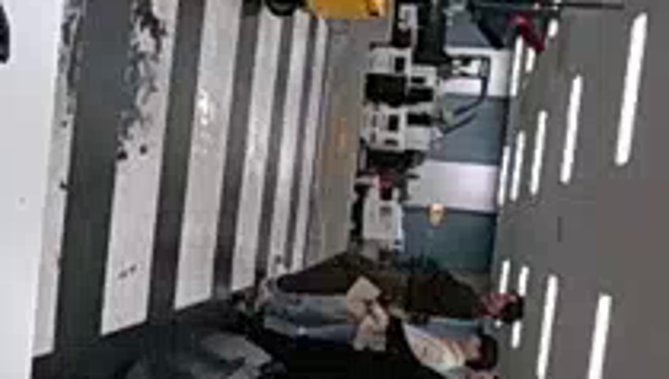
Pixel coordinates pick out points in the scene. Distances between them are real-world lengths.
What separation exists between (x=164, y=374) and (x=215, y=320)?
0.743 m

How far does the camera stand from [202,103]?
3164 mm

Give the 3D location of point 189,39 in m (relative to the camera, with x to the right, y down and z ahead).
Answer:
(-0.619, -0.630, 2.939)

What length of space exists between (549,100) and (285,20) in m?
5.592

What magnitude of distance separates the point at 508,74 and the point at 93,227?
8782 millimetres

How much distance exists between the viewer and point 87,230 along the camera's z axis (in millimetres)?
2178

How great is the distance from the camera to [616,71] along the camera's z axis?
6.995 meters

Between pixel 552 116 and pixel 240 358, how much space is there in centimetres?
640.4

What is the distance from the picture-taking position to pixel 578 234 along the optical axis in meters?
7.434

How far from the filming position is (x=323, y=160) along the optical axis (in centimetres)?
692.6

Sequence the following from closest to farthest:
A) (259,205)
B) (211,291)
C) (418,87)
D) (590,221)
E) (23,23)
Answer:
(23,23), (211,291), (259,205), (590,221), (418,87)

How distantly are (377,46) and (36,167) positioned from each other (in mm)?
8599

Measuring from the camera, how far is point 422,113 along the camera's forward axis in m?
9.587

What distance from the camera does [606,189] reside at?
6.654 metres

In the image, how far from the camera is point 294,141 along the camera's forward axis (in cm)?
537.7

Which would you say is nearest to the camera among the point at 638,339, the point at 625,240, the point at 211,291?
the point at 211,291

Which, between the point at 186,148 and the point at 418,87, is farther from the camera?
the point at 418,87

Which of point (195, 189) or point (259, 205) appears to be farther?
point (259, 205)

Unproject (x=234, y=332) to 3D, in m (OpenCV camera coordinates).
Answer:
(-0.613, 0.871, 4.108)

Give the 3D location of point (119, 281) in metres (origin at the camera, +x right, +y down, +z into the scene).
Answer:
(-0.787, 0.338, 2.449)

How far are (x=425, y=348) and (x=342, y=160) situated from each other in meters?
3.811

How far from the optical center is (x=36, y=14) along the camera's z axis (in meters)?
0.527

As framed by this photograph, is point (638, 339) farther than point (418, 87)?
No
